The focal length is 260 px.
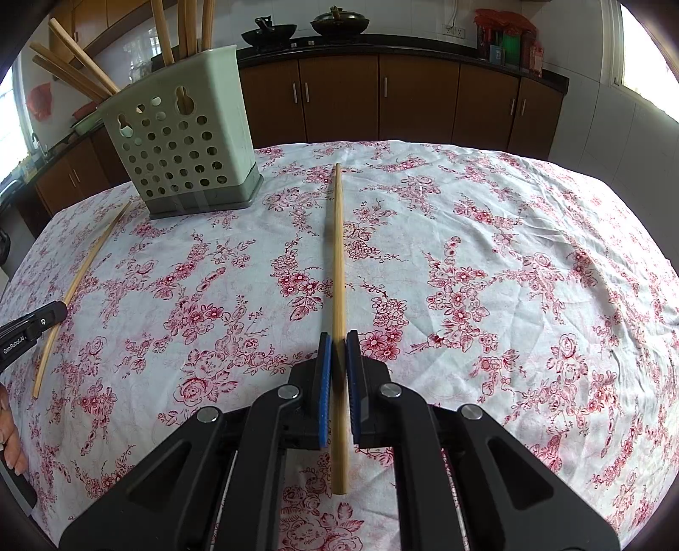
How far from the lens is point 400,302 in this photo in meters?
0.15

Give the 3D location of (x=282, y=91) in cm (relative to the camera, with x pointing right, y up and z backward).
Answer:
(-27.5, 89.9, -103.2)

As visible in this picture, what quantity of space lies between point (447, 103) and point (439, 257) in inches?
52.36

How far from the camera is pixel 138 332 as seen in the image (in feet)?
0.45

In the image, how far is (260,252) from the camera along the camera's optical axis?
18.0 cm

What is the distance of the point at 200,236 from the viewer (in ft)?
0.64

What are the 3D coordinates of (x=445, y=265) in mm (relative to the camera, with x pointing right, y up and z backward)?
(71, 6, -164)

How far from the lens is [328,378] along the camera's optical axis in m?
0.09

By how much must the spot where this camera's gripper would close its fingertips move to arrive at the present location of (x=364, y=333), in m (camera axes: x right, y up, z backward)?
(0.012, 0.006, -0.006)

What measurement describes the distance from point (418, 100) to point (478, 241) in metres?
1.26

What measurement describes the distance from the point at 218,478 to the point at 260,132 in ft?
4.77

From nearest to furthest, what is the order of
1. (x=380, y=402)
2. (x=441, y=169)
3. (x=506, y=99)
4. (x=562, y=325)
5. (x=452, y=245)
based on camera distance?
(x=380, y=402) → (x=562, y=325) → (x=452, y=245) → (x=441, y=169) → (x=506, y=99)

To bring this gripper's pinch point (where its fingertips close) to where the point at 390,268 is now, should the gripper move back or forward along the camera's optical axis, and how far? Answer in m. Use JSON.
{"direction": "forward", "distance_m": 0.036}

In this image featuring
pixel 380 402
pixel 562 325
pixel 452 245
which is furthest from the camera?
pixel 452 245

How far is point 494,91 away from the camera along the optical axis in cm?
94.4

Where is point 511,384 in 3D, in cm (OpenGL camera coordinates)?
(9.0, -5.7, -10.7)

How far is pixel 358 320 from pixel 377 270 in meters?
0.04

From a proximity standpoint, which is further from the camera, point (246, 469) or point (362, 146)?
point (362, 146)

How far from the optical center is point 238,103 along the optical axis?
0.17m

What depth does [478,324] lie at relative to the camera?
13.3 centimetres

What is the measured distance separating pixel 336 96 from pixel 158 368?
1.33m

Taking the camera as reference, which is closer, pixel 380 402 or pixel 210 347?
pixel 380 402

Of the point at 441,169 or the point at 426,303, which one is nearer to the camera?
the point at 426,303

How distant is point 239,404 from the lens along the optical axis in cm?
11.1

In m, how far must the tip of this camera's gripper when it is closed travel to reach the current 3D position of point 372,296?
0.04

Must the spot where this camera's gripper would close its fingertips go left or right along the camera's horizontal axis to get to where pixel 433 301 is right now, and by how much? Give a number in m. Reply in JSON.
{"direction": "right", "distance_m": 0.054}

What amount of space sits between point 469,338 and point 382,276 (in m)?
0.06
